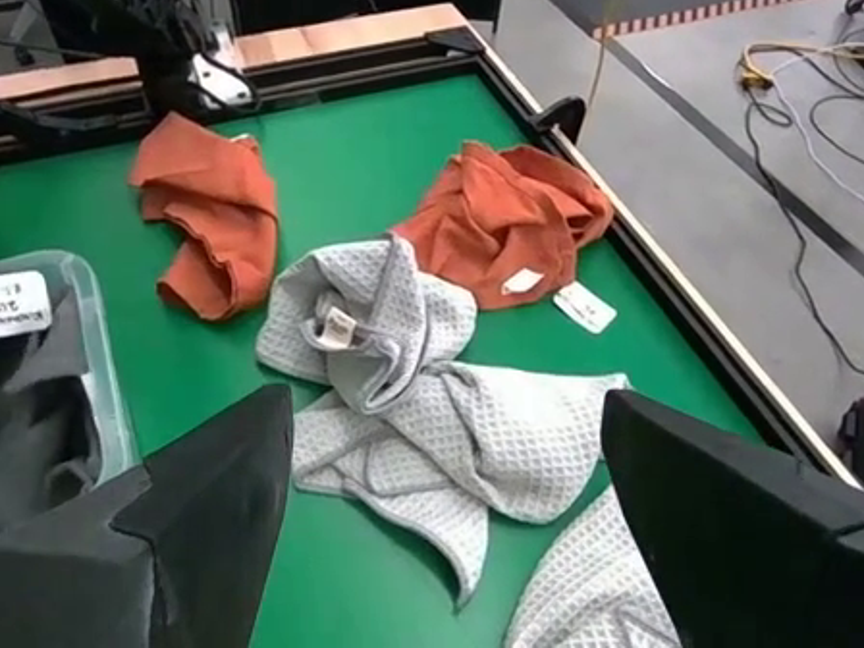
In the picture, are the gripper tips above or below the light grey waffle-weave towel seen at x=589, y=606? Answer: above
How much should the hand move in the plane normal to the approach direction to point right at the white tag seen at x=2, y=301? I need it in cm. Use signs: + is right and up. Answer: [-23.2, -6.7]
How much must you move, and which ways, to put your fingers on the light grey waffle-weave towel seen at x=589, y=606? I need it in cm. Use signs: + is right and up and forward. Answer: [10.8, -25.0, 19.5]
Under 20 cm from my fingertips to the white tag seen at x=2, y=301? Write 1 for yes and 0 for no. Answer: 0
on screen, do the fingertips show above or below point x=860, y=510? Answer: above
